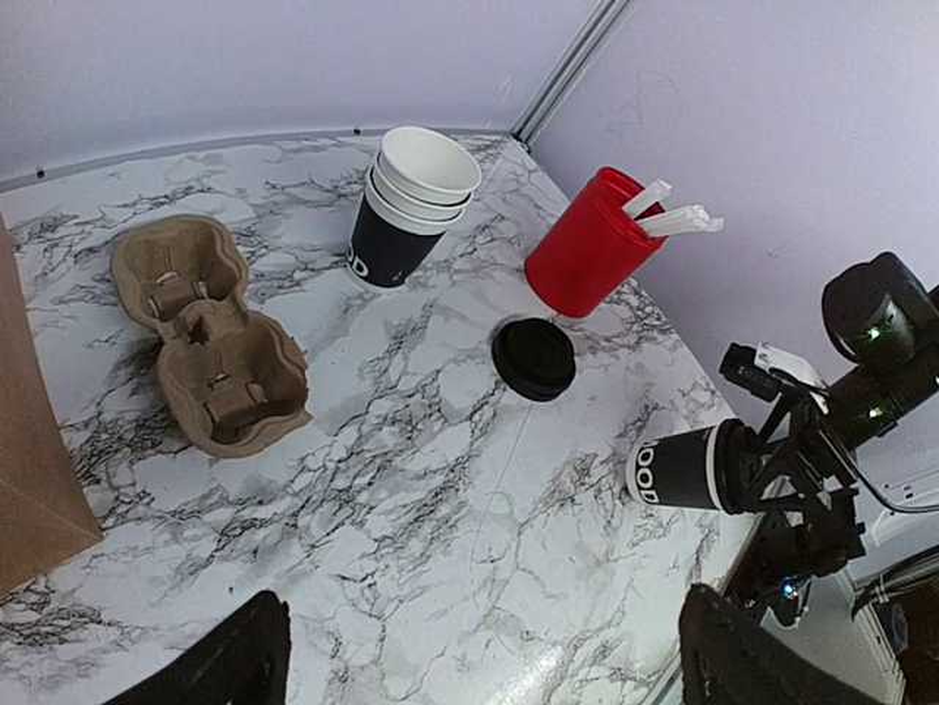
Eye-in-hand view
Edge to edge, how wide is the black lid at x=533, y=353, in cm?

Around 8.2 centimetres, I'd say.

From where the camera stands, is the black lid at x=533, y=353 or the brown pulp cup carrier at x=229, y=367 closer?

The brown pulp cup carrier is closest.

